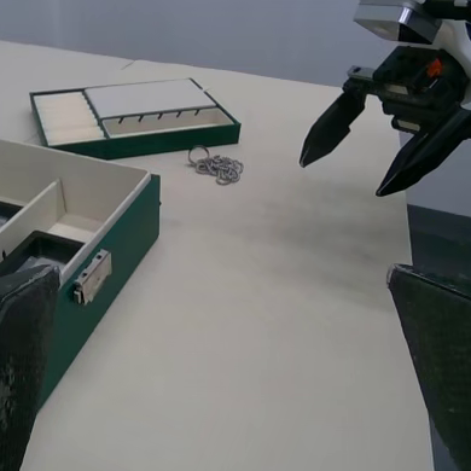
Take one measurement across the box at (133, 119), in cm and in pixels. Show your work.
Actual size ~ 20.8 cm
Endpoints: (39, 129), (227, 111)
Size in pixels = sqrt((227 - 39)**2 + (129 - 111)**2) = 189 px
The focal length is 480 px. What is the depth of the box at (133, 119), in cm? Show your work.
Depth = focal length * actual size / size in pixels = 480 * 20.8 / 189 = 52.8 cm
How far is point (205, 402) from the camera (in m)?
0.27
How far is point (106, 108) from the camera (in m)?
0.54
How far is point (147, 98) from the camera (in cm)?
56.6
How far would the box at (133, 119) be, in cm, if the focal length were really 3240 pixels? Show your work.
Depth = focal length * actual size / size in pixels = 3240 * 20.8 / 189 = 356.6 cm
